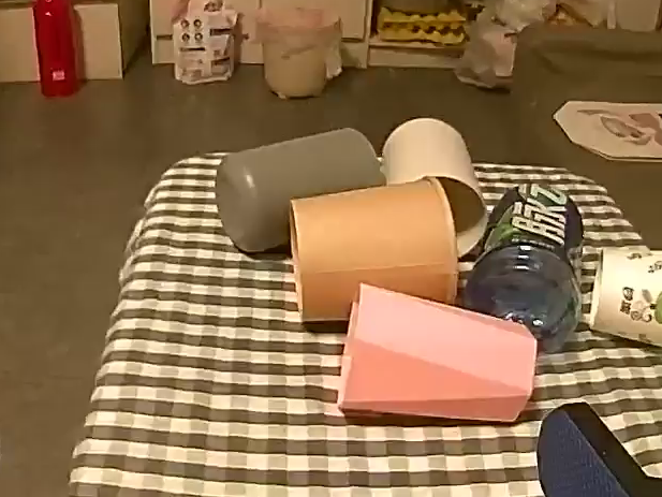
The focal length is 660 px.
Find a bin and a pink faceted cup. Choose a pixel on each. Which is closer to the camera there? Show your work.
Bin: at (296, 48), depth ≈ 182.6 cm
Pink faceted cup: at (436, 360), depth ≈ 30.8 cm
Depths: 30.8 < 182.6
Closer: pink faceted cup
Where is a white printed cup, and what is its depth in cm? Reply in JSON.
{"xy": [661, 301], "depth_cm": 34.6}
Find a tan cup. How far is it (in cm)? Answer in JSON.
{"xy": [377, 252], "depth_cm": 35.8}
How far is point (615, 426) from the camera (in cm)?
32.2
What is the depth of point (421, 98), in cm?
196.1
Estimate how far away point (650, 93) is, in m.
1.171
